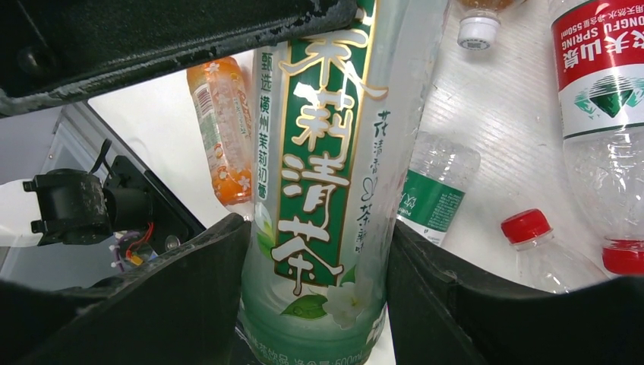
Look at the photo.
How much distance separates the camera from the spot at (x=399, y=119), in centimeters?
9.2 cm.
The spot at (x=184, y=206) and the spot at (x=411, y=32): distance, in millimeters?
455 mm.
